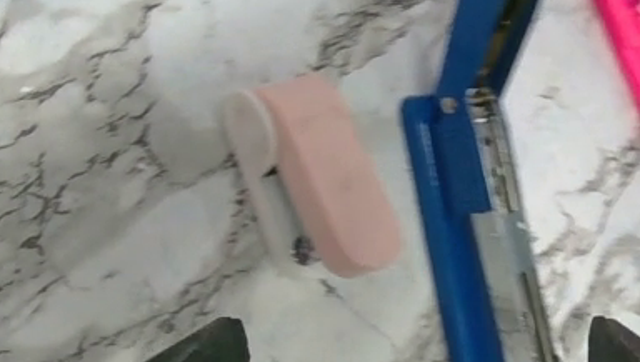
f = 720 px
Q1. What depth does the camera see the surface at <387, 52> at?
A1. 27.7 centimeters

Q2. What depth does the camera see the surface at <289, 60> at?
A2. 25.4 centimeters

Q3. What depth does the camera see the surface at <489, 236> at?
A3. 26.5 centimeters

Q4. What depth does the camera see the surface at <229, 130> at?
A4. 23.6 centimeters

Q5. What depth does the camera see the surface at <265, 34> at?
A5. 25.0 centimeters

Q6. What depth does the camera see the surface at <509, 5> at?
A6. 24.0 centimeters

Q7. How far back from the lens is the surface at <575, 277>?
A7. 32.7 centimeters

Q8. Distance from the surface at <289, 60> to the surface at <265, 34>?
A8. 1.1 centimeters

